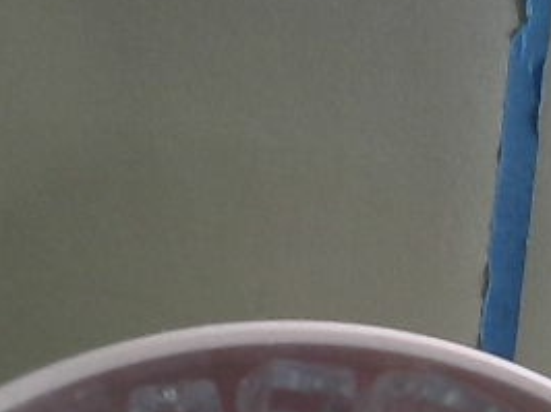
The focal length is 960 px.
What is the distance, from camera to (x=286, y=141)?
25.0cm

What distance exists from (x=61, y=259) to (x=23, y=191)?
0.064 ft

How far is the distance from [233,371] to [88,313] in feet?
0.208

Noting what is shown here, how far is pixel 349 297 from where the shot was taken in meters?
0.251

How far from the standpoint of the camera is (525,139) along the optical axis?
0.253 metres

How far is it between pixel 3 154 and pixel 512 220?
132mm

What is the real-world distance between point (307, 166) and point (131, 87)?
0.160 feet

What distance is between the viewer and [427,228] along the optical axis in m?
0.251

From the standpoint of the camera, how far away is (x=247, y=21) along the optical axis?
0.250 metres

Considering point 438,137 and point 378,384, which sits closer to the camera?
point 378,384

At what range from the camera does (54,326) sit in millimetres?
246

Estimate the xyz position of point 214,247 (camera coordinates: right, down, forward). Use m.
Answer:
(-0.016, 0.011, 0.249)

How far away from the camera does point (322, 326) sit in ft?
0.491

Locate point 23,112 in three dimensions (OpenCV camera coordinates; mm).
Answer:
(-63, -23, 247)

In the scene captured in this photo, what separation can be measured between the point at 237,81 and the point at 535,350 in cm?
10.6

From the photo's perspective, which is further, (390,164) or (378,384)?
(390,164)

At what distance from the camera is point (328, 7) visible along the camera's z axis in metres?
0.251

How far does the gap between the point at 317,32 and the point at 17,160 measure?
0.272 ft

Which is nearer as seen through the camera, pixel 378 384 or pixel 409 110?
pixel 378 384

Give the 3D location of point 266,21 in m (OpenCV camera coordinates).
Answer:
(-0.002, -0.047, 0.250)

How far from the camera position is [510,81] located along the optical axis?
25.3cm
